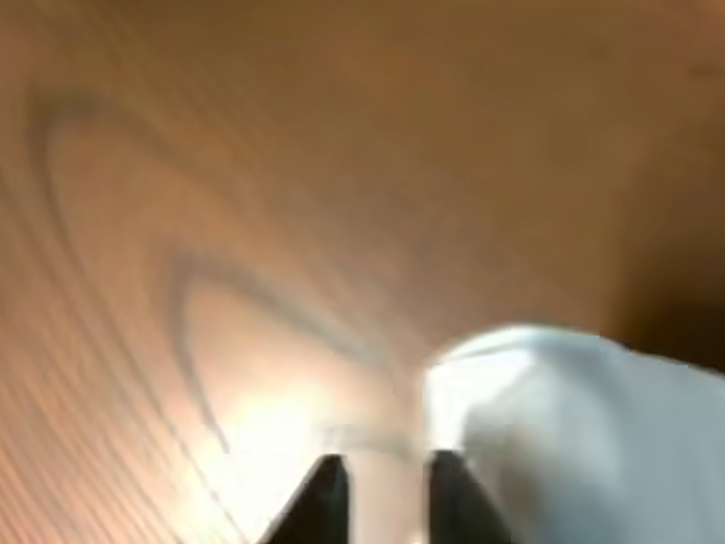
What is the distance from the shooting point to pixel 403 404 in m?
0.23

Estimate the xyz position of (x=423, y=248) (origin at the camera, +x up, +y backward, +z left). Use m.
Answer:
(0.009, -0.232, -0.024)

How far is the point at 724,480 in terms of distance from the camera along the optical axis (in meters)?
0.19

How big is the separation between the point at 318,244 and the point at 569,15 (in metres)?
0.13

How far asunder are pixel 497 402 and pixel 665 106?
0.12 m

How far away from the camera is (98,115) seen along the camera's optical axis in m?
0.28

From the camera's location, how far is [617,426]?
20.3 cm

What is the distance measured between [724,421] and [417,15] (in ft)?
0.63

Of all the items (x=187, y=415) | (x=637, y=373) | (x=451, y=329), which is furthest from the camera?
(x=187, y=415)

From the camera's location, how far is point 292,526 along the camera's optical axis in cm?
7.0

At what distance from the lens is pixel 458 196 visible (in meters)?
0.23

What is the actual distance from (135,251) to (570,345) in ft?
0.61

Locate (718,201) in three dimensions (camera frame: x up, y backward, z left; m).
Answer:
(0.025, -0.206, -0.127)

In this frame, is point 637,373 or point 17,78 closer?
point 637,373

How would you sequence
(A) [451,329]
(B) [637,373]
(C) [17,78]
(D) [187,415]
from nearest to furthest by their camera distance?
(B) [637,373] < (A) [451,329] < (D) [187,415] < (C) [17,78]

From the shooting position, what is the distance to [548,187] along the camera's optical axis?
0.731 ft

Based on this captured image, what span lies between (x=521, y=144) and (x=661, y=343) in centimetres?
8.9

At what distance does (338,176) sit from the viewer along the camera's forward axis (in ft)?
0.81

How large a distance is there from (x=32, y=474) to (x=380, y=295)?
0.17 meters

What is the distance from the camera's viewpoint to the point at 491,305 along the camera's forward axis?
223 millimetres

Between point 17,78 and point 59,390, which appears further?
point 17,78

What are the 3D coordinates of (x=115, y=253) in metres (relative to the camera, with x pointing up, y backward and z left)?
(0.008, -0.269, 0.109)

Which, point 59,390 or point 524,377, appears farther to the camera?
point 59,390
